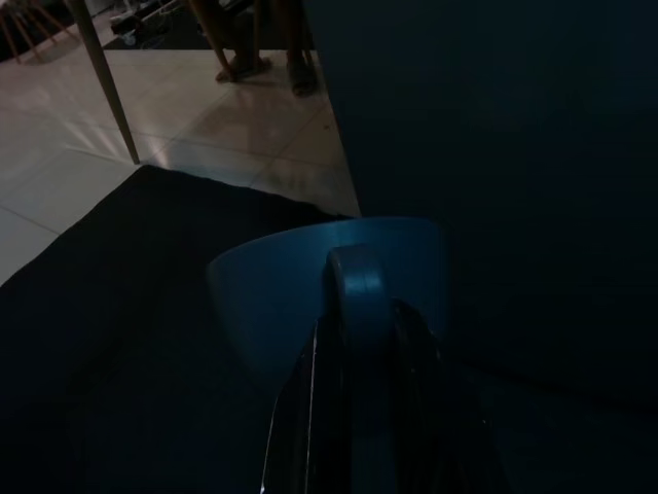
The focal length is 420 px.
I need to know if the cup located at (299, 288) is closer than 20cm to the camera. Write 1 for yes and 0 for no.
1
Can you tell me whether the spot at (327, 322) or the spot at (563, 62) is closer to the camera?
spot at (327, 322)
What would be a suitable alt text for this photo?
A dim close-up of a curved blue object at the gripper, with a tiled floor behind.
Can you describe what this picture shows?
In a dark room, a rounded blue object sits in front of a gripper on a dark surface, while a person's feet and some furniture legs can be seen on a pale tiled floor in the background.
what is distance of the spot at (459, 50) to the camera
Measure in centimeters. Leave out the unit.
34.2
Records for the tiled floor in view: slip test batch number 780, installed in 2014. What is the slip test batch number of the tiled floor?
The slip test batch number of the tiled floor is 780.
